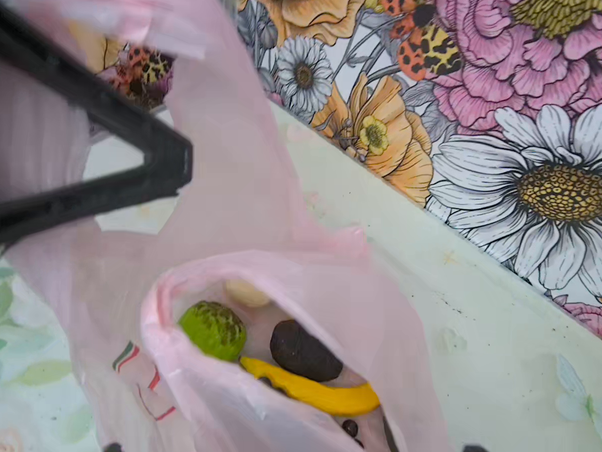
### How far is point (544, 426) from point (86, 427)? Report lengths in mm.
529 mm.

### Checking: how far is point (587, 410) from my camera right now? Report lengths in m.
0.424 m.

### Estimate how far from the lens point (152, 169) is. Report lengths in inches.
4.6 in.

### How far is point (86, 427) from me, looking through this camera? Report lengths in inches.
12.4 in.

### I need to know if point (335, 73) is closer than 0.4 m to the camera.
No.

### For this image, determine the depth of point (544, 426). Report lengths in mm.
401 mm.

